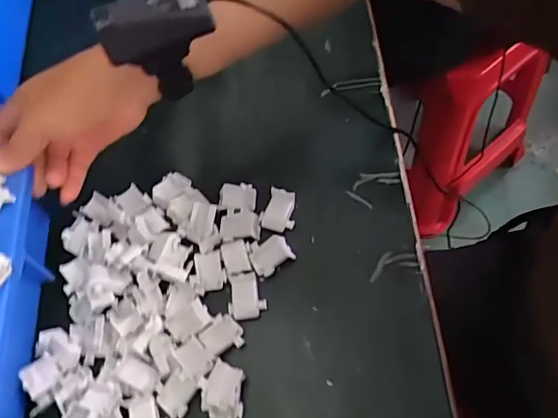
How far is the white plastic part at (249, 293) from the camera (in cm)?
39.6
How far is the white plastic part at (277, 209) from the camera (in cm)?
42.7
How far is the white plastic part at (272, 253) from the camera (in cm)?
41.2
